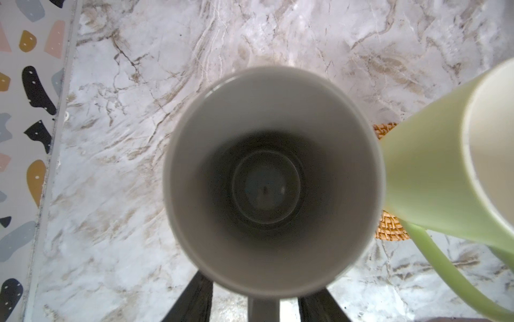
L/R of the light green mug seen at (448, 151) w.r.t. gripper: right
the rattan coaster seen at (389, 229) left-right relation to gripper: right
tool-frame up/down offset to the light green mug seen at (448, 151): up: 58 mm
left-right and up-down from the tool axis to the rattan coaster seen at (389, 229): right: 131 mm, down: 36 mm
